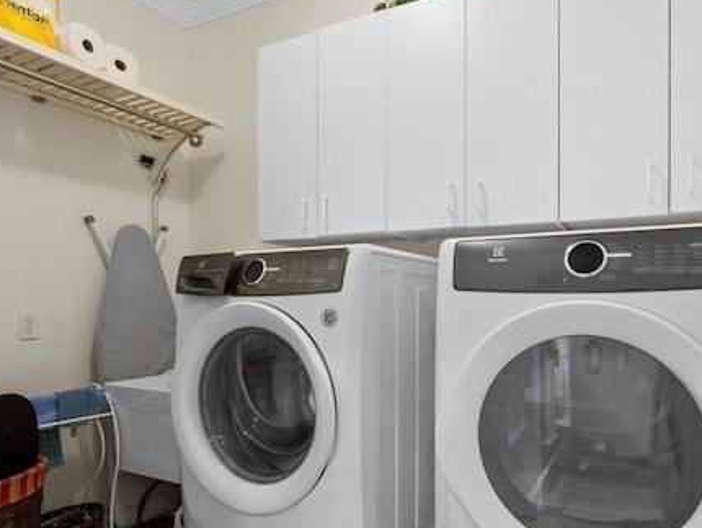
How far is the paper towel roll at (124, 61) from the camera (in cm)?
202.0
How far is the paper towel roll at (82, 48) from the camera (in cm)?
185.3
